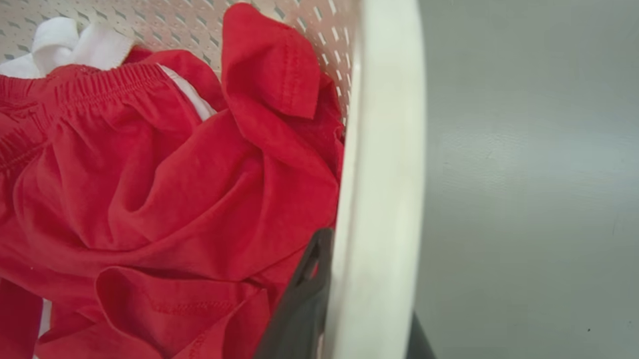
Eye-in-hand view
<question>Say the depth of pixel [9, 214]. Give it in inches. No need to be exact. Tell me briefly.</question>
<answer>7in from the camera.</answer>
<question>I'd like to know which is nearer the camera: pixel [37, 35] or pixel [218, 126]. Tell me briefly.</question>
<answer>Pixel [218, 126], by the look of it.</answer>
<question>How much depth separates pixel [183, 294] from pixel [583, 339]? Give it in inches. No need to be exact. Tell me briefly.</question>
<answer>Roughly 4in farther from the camera.</answer>
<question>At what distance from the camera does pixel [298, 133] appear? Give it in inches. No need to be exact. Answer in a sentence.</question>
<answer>The depth is 6in.</answer>
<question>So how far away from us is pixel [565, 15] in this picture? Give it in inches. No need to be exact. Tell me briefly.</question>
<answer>Estimated at 11in.</answer>
